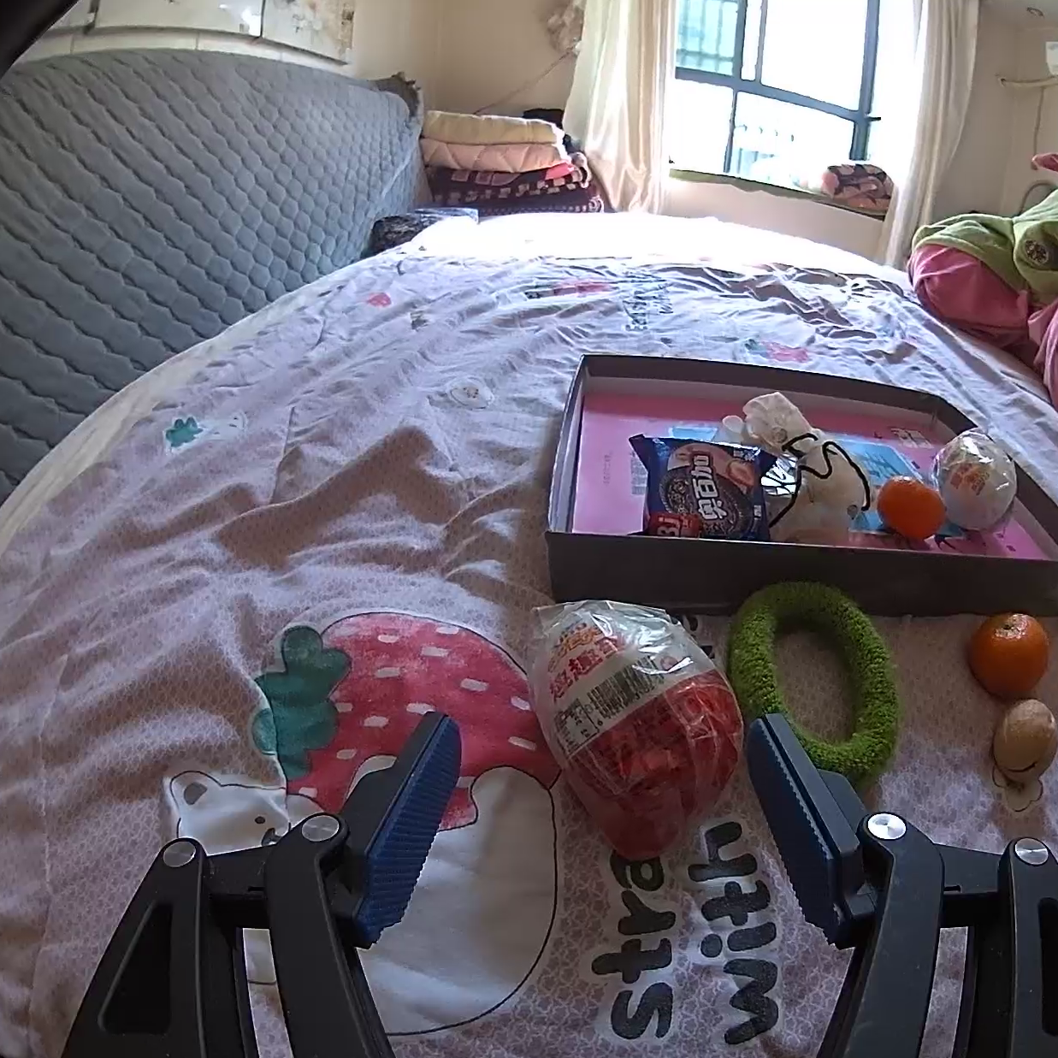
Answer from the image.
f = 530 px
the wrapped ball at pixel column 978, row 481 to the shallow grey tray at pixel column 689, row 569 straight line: 178 millimeters
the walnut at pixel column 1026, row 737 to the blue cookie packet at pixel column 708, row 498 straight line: 164 millimeters
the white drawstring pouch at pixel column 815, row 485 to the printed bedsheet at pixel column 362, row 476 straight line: 234 millimeters
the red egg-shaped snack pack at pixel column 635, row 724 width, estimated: 52 millimeters
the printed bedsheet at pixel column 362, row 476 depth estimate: 265 millimeters
